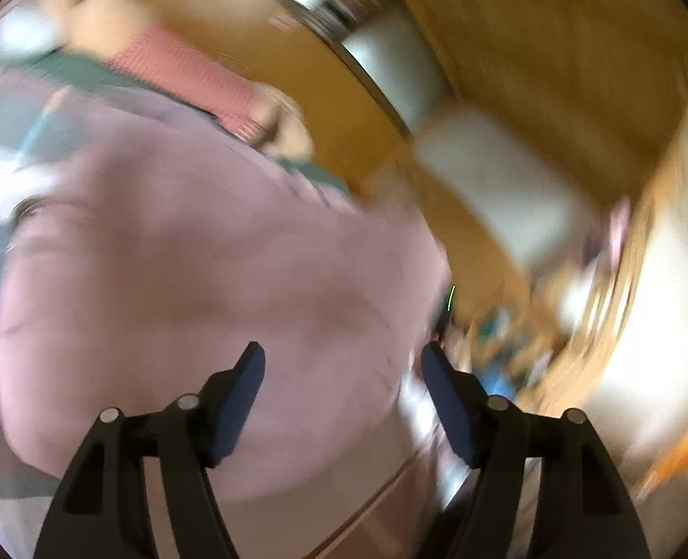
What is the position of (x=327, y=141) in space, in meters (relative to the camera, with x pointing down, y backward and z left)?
(-0.708, -1.377, 0.081)

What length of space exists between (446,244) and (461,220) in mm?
146

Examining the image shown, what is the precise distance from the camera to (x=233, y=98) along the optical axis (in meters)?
0.76

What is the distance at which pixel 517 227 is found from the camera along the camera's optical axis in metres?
1.22

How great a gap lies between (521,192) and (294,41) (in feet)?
4.19

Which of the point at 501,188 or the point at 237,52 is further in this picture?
the point at 501,188

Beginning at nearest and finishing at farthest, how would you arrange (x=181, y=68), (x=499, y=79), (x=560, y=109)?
(x=181, y=68), (x=560, y=109), (x=499, y=79)

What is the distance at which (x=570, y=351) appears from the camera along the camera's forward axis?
0.95 metres

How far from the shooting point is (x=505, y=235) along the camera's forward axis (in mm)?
1242

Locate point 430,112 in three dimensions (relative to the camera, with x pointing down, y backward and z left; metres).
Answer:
(-1.023, -1.519, -0.536)

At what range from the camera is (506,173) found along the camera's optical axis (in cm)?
128.6

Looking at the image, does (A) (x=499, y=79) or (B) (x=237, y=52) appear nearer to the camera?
(B) (x=237, y=52)

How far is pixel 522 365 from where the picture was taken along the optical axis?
1050 mm

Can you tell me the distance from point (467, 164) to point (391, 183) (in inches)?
18.32

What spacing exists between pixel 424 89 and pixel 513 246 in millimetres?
1002

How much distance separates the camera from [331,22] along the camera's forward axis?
1.00 meters

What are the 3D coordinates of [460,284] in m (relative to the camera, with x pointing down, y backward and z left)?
(0.026, -1.296, -0.553)

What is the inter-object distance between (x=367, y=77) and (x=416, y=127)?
529 millimetres

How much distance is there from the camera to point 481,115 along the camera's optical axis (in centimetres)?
138.0

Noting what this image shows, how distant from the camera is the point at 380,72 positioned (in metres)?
1.18

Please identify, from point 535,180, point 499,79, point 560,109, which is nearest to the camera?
point 560,109

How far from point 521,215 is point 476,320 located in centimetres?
57.0

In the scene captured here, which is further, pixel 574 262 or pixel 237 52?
pixel 574 262
